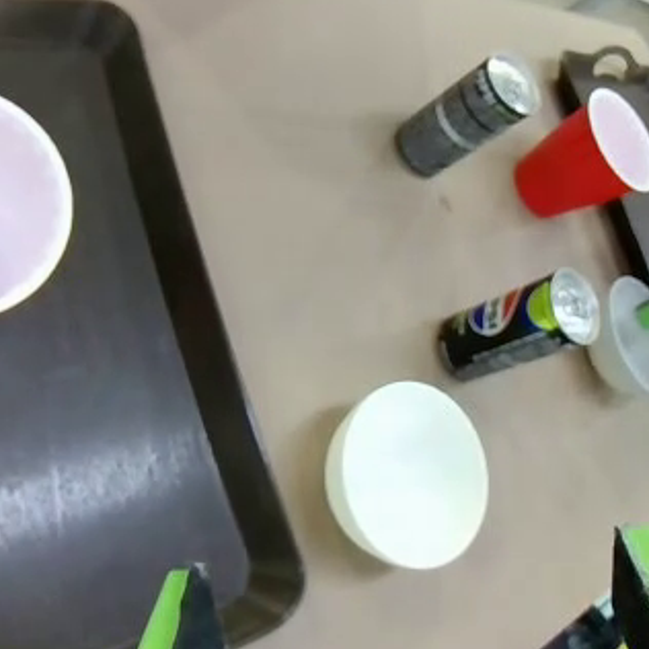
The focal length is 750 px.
### On the screen, which way vertically is the bowl at [407, 463] from the red cup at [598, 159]? Up or down? Format: JSON
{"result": "down"}

### To bring the red cup to the bowl at [407, 463], should the robot move it toward the left or the right side of the image? Format: JSON
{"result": "left"}

### is a 110 mm opening between the fingers too small for the red cup? Format: JSON
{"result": false}

